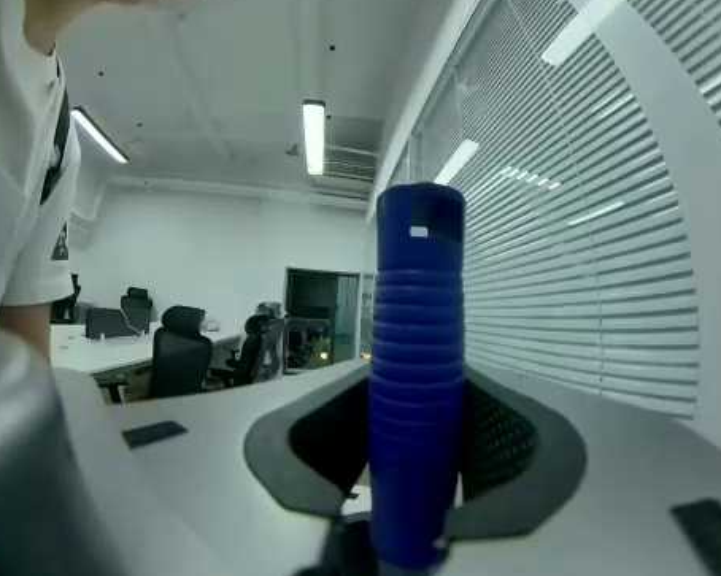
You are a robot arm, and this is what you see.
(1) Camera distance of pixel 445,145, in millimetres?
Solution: 909 millimetres
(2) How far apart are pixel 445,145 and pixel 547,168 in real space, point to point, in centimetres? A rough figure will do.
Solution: 68 centimetres
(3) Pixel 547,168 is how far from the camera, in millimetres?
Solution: 361 millimetres
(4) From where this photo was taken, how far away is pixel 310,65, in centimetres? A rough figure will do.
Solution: 197 centimetres
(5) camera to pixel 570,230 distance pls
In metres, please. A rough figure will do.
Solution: 0.32 metres
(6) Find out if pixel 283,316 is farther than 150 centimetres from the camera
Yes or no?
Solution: yes
